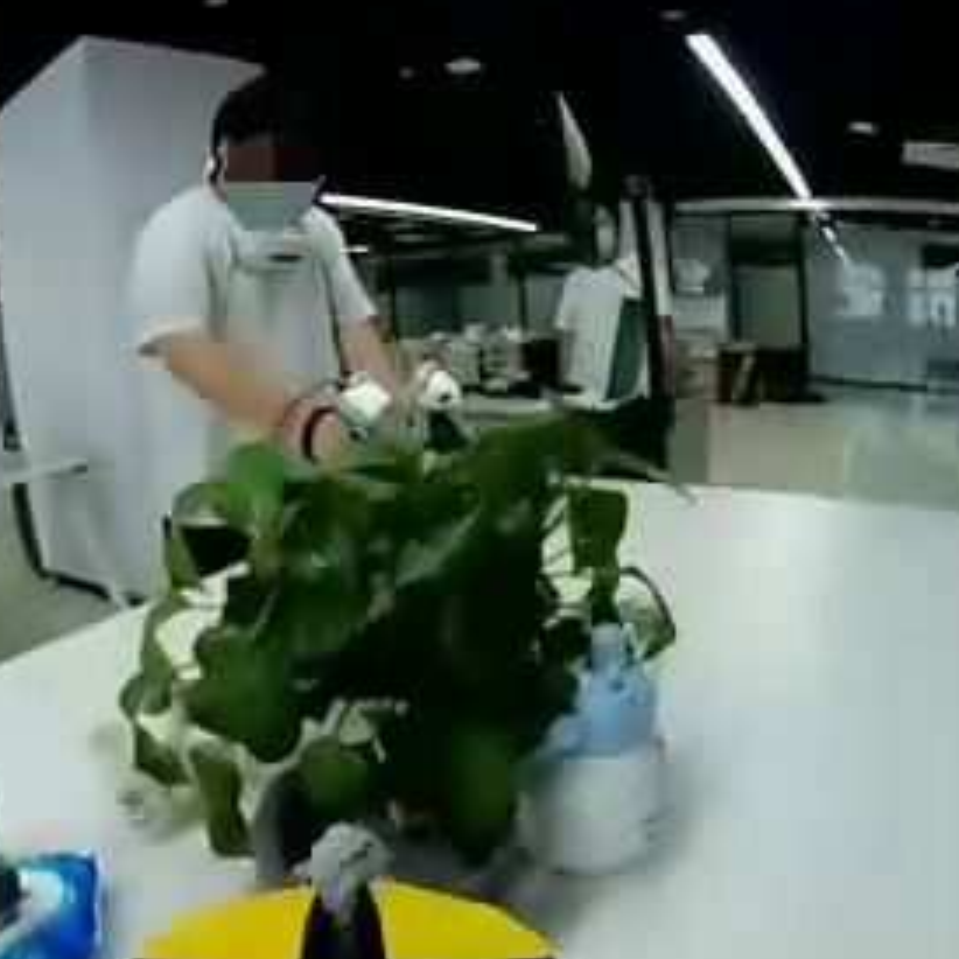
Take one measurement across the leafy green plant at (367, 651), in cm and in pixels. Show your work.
Actual size ~ 38.4 cm
Endpoints: (135, 675), (671, 621)
Apparent size = sqrt((671 - 135)**2 + (675 - 621)**2) = 539 px
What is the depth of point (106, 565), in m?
3.034
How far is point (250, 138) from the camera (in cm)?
116.0
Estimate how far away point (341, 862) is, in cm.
11.9
